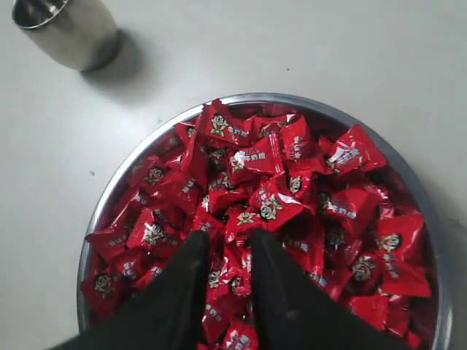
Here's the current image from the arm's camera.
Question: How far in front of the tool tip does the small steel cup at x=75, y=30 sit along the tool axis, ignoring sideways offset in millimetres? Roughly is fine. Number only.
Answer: 236

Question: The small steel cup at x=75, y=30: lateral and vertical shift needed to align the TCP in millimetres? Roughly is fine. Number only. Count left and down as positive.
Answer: [134, -67]

